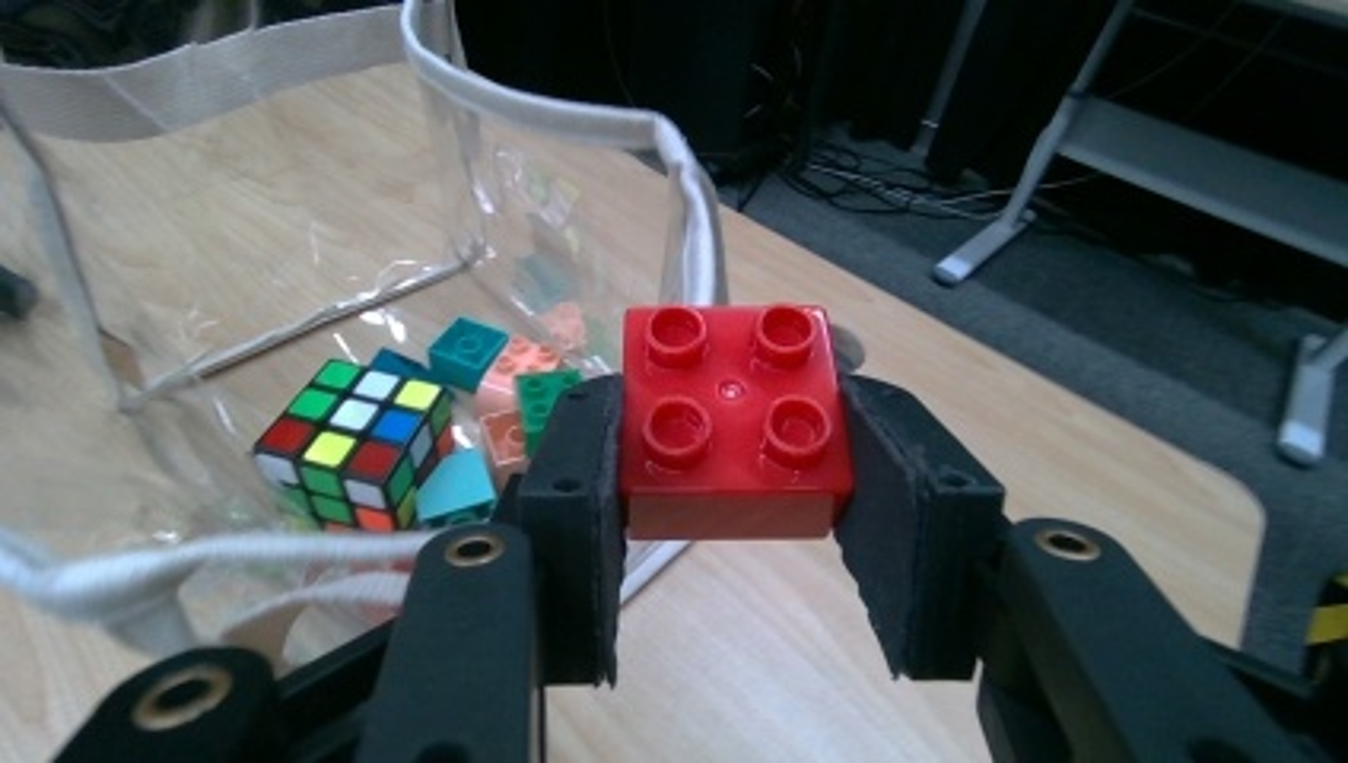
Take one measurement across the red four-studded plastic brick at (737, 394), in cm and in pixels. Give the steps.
True size ≈ 3.6 cm
Opposite edges: (737, 306), (737, 538)
Apparent size = 538 − 306 = 232 px
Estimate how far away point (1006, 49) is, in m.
1.819
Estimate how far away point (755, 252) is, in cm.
51.4
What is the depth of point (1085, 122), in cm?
171.0
